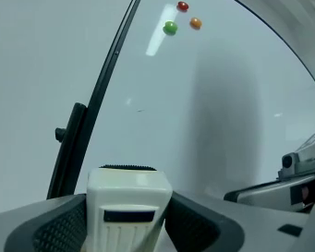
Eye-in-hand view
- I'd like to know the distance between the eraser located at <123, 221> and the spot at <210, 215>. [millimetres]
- Around 49 millimetres.
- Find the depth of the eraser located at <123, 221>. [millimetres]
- Around 72 millimetres.
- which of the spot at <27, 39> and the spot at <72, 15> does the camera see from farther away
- The spot at <72, 15>.
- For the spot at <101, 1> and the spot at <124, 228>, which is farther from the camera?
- The spot at <101, 1>.
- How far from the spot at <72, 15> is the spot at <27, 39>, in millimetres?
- Around 110 millimetres.
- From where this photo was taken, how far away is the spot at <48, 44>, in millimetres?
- Around 194 millimetres.
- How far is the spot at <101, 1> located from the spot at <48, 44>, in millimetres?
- Around 163 millimetres.
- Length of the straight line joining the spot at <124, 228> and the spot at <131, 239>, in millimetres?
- Around 13 millimetres.
